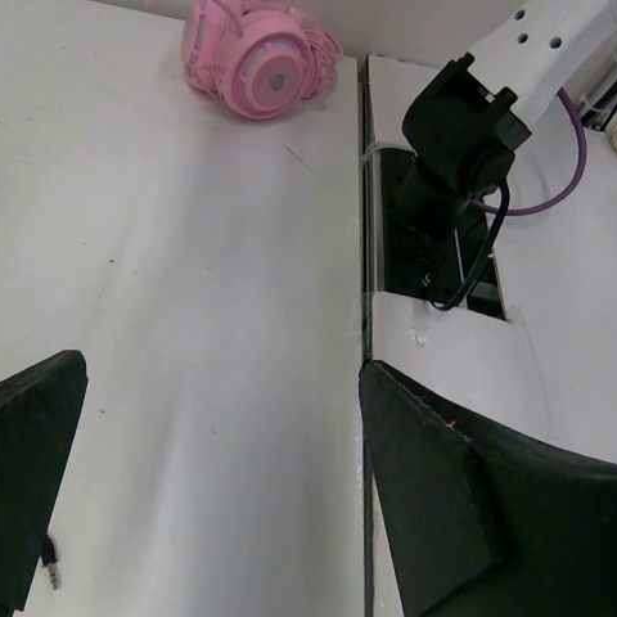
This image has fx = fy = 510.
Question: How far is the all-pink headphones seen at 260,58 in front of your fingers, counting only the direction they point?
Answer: 0.417 metres

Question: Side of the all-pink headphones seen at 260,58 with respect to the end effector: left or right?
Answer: Right

